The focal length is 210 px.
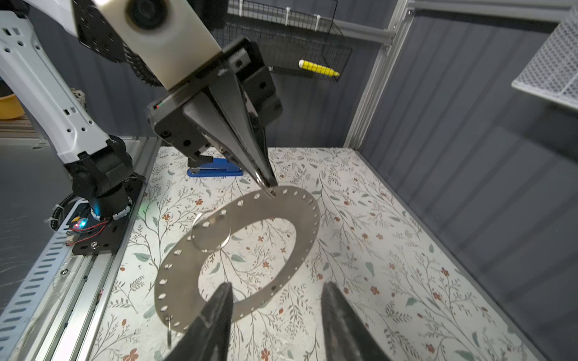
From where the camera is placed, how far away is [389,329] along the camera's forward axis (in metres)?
0.38

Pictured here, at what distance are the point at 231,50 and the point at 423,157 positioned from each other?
640mm

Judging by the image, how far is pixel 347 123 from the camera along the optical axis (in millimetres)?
844

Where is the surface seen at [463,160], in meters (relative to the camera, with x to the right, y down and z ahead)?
(0.423, -0.047, 0.530)

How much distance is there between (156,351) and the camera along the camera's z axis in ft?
0.96

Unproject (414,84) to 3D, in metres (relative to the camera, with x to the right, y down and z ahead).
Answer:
(0.375, -0.273, 0.643)

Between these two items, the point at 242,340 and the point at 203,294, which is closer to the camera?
the point at 242,340

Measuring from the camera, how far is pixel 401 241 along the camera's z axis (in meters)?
0.54

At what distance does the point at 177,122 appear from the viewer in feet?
0.51

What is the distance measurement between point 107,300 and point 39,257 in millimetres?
155

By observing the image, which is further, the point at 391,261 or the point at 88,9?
the point at 391,261

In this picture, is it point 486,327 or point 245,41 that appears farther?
point 486,327

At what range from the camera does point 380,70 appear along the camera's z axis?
2.386ft

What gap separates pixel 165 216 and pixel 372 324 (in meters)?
0.46

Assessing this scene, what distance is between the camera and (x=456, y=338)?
395mm

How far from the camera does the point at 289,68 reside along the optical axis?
1.675 feet

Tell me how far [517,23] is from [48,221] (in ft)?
3.26

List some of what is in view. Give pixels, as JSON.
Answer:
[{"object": "keyring", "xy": [301, 219]}]
